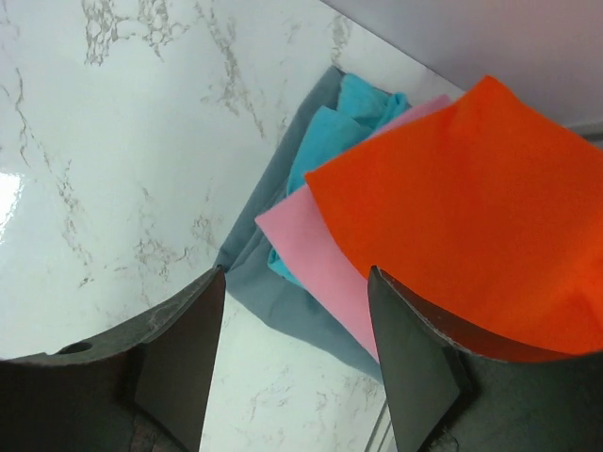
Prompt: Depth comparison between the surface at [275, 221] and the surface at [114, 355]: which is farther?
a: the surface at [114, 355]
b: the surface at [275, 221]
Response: b

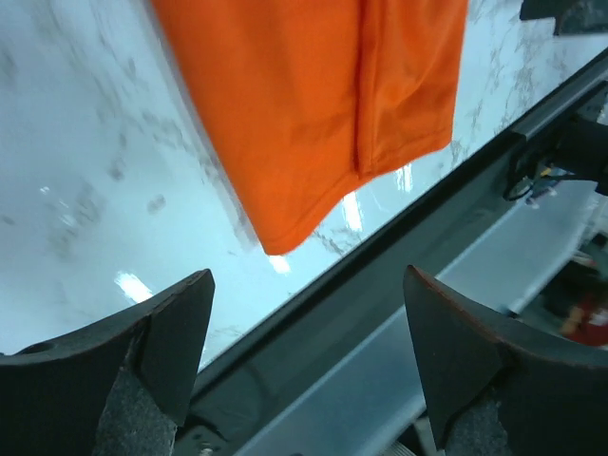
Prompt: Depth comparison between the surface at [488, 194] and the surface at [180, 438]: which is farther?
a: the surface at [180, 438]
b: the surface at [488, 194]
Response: b

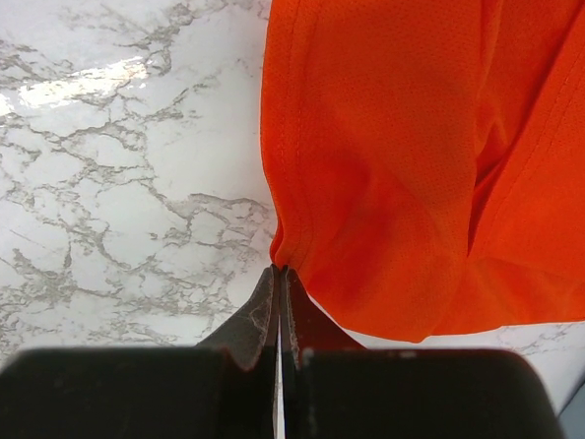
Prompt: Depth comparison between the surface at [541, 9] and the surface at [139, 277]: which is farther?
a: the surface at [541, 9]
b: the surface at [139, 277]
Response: b

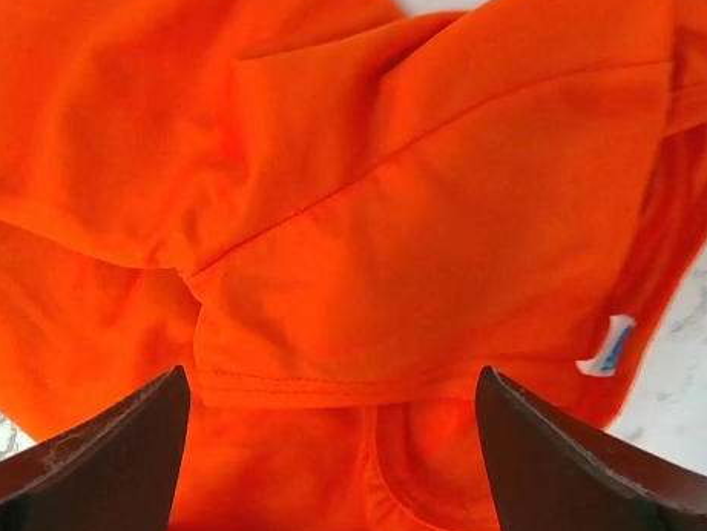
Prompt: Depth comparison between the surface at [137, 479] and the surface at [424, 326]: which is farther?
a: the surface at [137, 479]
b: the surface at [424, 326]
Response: b

